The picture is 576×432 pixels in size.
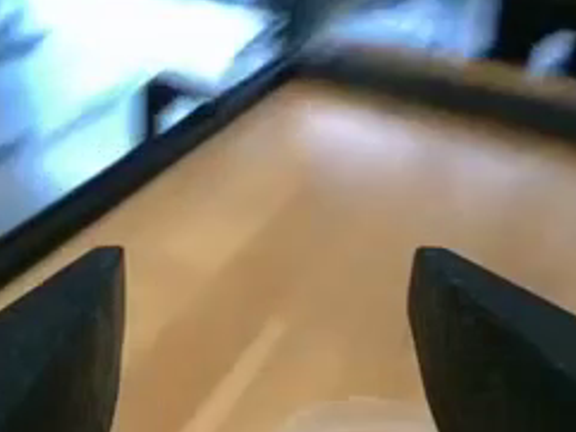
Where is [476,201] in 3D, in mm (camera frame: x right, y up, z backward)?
(141, 12, -608)

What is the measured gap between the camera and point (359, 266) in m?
0.514

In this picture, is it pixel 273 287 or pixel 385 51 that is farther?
pixel 385 51

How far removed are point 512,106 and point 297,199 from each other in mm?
269

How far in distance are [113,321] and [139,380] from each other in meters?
0.316

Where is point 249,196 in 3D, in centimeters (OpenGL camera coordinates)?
(-3.0, 1.5, -57.6)

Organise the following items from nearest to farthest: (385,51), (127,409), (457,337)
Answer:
(457,337), (127,409), (385,51)

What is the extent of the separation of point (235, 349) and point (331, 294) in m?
0.080

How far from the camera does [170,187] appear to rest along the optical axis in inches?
22.55

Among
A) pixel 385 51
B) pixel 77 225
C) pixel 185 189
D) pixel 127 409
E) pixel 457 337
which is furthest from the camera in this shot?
pixel 385 51

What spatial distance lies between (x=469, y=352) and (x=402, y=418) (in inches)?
10.12

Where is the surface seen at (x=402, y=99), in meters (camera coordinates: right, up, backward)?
(0.110, 0.115, -0.768)

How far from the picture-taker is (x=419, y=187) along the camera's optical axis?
2.027 ft

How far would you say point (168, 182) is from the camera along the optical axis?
1.901 feet

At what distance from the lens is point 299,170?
62.0 centimetres

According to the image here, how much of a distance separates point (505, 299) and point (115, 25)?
339.5cm

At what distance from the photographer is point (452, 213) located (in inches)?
23.20

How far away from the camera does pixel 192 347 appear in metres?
0.426

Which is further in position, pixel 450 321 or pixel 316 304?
pixel 316 304

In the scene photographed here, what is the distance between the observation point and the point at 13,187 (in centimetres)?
201.6

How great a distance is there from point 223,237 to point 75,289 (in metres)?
0.435

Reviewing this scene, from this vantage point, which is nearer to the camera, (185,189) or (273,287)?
(273,287)

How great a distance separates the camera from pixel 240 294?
0.472m
